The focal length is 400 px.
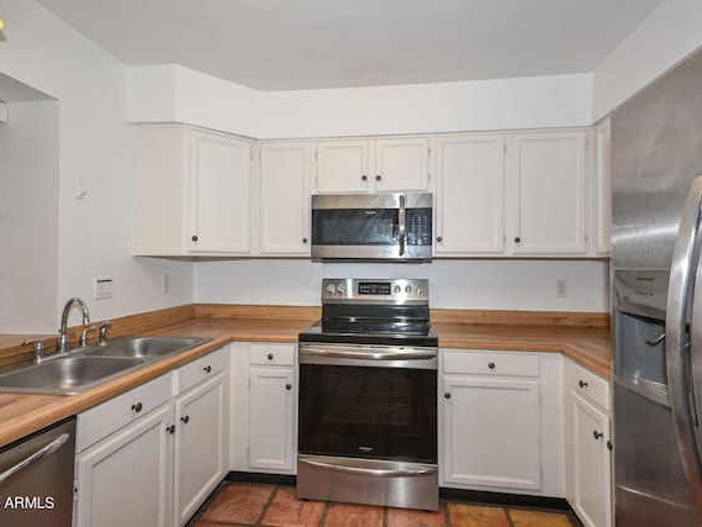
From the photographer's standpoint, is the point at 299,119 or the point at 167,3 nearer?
the point at 167,3

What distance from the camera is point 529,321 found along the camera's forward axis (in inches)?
101

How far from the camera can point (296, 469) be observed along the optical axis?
2.20 metres

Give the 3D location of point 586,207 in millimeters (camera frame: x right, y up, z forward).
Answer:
(1353, 318, 2240)

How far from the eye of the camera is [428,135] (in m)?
2.40

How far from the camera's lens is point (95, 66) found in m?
2.05

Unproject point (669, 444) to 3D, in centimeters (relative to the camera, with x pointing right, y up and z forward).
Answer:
(75, -43, 91)

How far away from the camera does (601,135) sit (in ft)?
7.07

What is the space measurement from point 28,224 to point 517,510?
278cm

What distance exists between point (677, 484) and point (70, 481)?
163cm

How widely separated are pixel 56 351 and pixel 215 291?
1224 millimetres

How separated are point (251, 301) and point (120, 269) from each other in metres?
0.91

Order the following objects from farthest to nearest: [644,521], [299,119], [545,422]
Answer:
[299,119], [545,422], [644,521]

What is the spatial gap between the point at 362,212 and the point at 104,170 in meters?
1.41

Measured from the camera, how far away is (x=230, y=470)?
2277 mm

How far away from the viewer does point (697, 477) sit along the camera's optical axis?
768 millimetres

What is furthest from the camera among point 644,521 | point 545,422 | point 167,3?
point 545,422

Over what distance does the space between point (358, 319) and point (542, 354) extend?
3.63 ft

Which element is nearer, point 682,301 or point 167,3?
point 682,301

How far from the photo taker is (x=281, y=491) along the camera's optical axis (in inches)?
87.5

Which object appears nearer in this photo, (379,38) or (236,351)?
(379,38)

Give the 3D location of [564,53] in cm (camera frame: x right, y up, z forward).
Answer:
(110, 108, 202)

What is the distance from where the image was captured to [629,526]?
1.06 m
